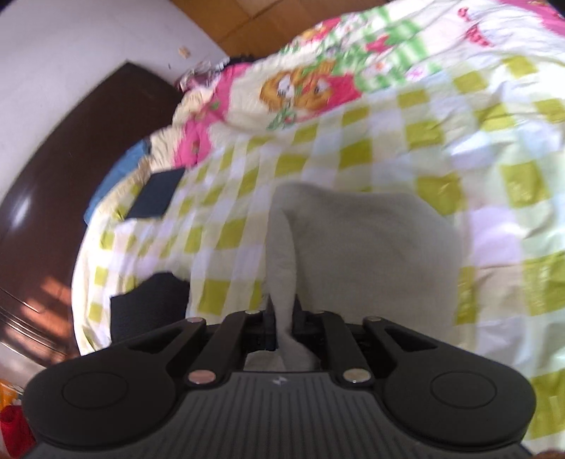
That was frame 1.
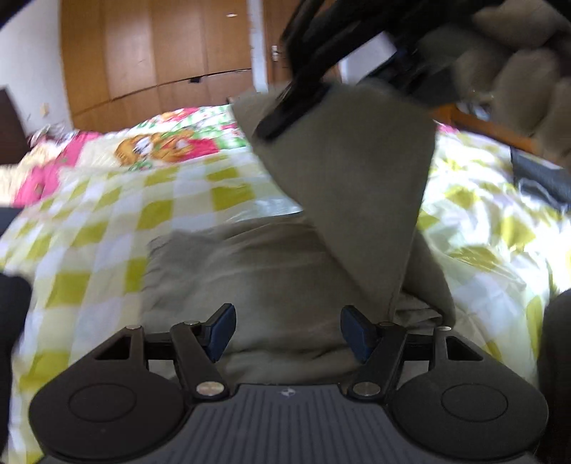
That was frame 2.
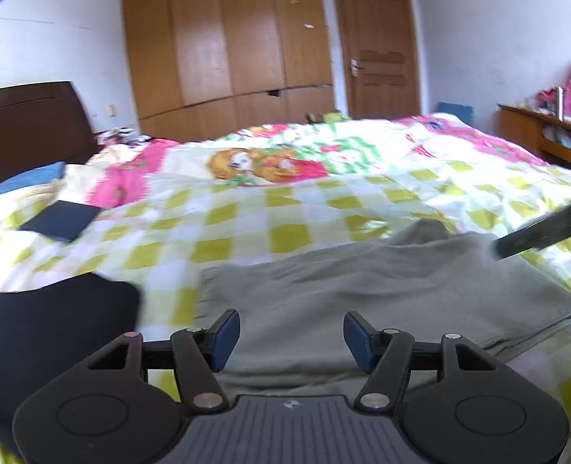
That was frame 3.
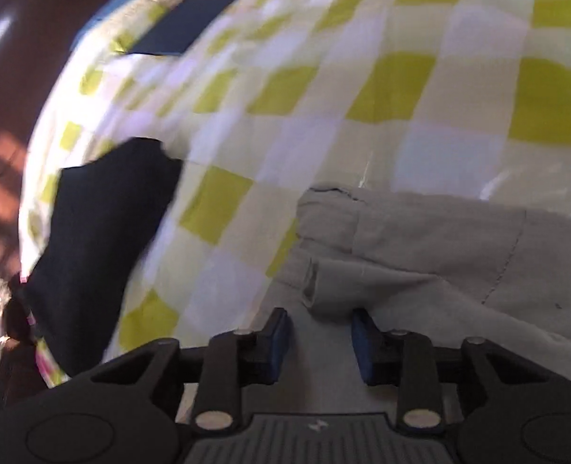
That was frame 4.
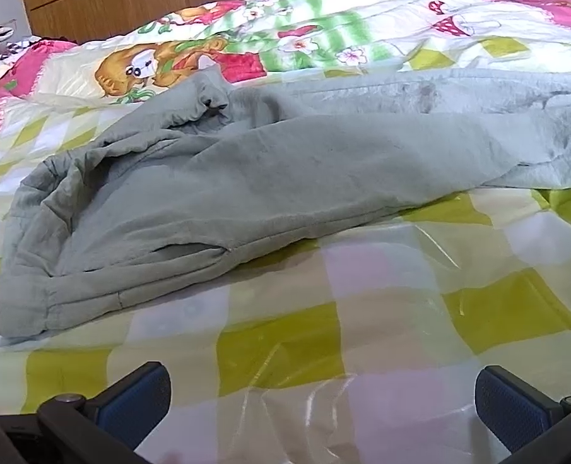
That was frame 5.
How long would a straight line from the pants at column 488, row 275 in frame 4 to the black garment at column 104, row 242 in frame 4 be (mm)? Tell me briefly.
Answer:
roughly 302 millimeters
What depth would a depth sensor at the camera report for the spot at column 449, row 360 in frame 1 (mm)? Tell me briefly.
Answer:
Roughly 57 millimeters from the viewpoint.
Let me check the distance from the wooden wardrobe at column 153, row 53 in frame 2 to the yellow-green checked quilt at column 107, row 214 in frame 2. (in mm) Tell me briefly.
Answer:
Looks like 2034 millimeters.
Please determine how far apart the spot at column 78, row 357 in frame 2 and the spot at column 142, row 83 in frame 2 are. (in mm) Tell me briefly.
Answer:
approx 2251 millimeters
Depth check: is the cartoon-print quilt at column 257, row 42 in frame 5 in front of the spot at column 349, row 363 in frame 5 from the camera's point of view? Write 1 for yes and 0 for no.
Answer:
0
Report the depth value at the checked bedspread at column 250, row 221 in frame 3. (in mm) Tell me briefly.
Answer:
416 millimeters, roughly.
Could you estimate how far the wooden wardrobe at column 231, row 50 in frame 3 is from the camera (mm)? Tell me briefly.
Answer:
Close to 1868 millimeters.
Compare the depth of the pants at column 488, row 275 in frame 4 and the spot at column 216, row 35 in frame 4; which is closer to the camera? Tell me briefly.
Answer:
The pants at column 488, row 275 in frame 4 is closer to the camera.
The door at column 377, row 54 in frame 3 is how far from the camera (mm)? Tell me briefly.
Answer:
I'd estimate 2424 millimeters.
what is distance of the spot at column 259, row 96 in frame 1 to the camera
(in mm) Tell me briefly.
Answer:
Maybe 739 millimeters.
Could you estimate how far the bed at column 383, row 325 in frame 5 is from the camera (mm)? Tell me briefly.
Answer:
205 millimeters, roughly.
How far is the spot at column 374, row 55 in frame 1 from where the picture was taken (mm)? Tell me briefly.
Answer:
The camera is 467 millimeters from the spot at column 374, row 55 in frame 1.
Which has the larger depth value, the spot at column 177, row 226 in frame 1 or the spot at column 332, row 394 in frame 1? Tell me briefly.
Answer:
My answer is the spot at column 177, row 226 in frame 1.
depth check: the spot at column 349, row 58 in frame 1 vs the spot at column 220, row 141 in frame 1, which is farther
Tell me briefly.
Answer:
The spot at column 220, row 141 in frame 1 is the farther one.
